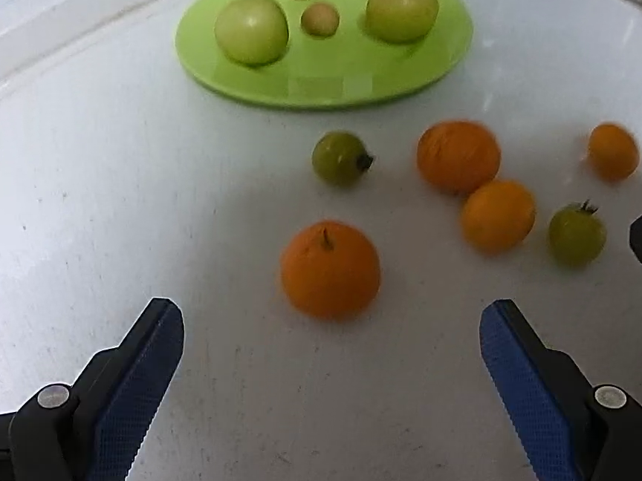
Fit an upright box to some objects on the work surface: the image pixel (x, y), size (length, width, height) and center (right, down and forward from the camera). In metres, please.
orange fruit: [330, 270], [0.037, 0.031, 0.036], [0.004, 0.017, 0.189] m
green tomato: [576, 236], [0.026, 0.023, 0.025], [0.121, 0.004, 0.197] m
orange fruit: [498, 215], [0.035, 0.026, 0.028], [0.083, -0.006, 0.204] m
green tomato: [340, 159], [0.026, 0.022, 0.024], [0.010, -0.037, 0.232] m

